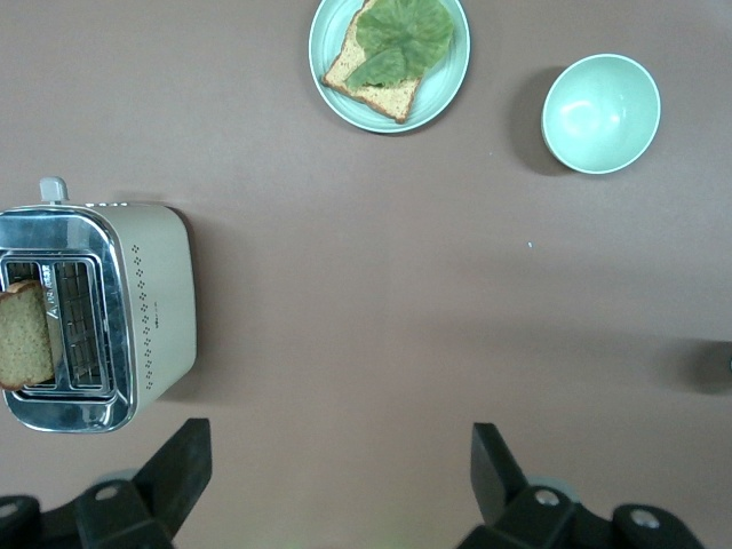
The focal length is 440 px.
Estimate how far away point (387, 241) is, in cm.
60.9
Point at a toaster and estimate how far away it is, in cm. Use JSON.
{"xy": [110, 262], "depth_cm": 45.2}
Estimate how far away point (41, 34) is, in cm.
58.2
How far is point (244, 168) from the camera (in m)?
0.601
